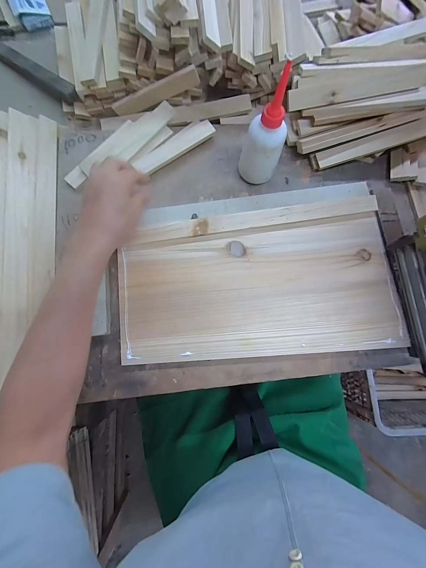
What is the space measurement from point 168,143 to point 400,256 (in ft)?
1.355

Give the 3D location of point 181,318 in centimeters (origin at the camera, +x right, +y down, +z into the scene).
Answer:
(-4.8, 5.2, 37.2)

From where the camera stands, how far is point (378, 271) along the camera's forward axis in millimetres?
397

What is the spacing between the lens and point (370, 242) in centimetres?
40.4

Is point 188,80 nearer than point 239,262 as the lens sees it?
No

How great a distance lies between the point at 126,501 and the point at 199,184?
1072mm

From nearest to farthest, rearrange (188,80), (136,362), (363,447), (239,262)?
1. (136,362)
2. (239,262)
3. (188,80)
4. (363,447)

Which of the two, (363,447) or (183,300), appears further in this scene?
(363,447)

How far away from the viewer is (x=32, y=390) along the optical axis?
226mm

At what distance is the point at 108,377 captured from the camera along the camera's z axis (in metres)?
0.353

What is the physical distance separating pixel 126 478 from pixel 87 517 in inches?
18.93

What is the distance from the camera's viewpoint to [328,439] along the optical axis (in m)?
0.395

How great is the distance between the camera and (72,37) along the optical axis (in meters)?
0.445

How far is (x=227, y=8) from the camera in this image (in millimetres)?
405

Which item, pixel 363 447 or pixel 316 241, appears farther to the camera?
pixel 363 447

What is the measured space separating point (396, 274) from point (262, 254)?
214 millimetres

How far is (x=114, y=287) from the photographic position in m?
0.379

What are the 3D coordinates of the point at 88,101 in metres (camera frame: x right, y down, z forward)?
(-0.225, -0.329, 0.442)

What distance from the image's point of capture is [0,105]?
46.0 centimetres

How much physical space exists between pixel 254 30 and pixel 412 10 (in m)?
0.341

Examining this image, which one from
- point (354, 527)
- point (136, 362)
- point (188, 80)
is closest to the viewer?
point (354, 527)

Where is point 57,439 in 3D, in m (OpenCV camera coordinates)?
(-0.150, 0.150, 0.238)

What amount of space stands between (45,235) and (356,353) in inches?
20.31
